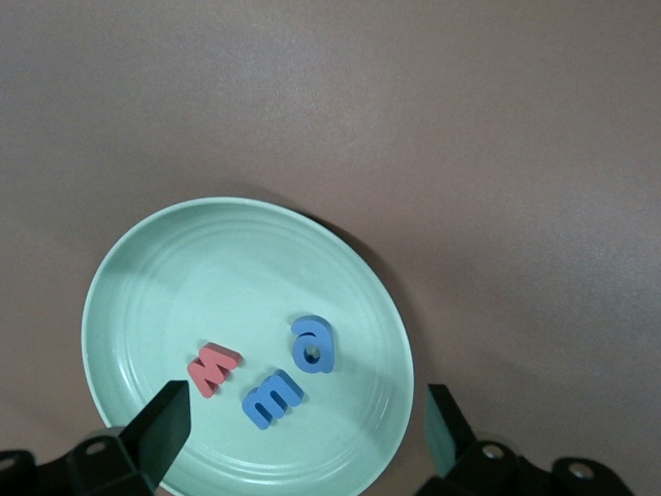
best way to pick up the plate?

Pinch it by the rim and keep it level.

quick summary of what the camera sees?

A pale green plate holding a red letter and some blue letters sits on a brownish surface, with dark gripper fingers at the bottom of the view.

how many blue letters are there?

There are two blue letters.

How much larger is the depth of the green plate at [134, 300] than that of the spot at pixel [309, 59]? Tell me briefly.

Roughly 1.5 in.

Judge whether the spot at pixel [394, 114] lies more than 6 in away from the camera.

yes

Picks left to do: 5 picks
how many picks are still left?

5 picks

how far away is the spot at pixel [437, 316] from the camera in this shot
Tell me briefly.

About 9.1 in.

